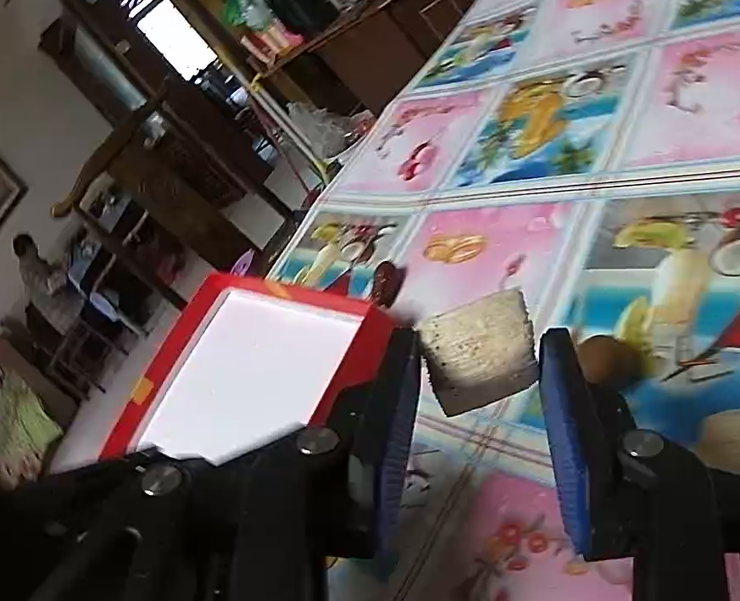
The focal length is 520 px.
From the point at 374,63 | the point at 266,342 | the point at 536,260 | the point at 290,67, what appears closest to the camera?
the point at 536,260

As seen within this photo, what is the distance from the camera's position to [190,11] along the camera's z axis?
2033mm

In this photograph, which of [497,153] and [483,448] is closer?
[483,448]

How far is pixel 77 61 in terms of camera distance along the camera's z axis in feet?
13.192

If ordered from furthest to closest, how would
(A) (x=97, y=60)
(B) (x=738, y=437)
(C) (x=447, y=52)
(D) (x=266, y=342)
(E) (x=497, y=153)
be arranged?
1. (A) (x=97, y=60)
2. (C) (x=447, y=52)
3. (D) (x=266, y=342)
4. (E) (x=497, y=153)
5. (B) (x=738, y=437)

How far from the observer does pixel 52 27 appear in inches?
148.90

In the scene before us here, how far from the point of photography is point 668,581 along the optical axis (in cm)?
4.9

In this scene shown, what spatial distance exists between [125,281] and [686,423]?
14.291 ft

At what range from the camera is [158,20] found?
4.303 m

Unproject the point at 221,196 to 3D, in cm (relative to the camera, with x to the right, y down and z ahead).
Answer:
(-124.5, -81.2, 414.4)

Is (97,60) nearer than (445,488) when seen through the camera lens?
No

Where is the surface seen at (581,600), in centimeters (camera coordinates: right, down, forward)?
(6.6, 10.8, 14.9)

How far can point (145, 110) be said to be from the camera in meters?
1.179

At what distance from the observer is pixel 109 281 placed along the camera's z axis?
12.171 feet

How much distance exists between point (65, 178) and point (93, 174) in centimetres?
404.7

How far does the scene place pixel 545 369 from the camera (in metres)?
0.108

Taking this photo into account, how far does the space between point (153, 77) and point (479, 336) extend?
13.075ft

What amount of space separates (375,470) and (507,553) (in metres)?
0.135

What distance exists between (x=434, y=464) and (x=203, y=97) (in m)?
3.839

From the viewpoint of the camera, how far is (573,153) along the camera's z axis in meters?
0.294

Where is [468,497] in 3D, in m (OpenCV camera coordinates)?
(0.038, 0.085, 0.211)
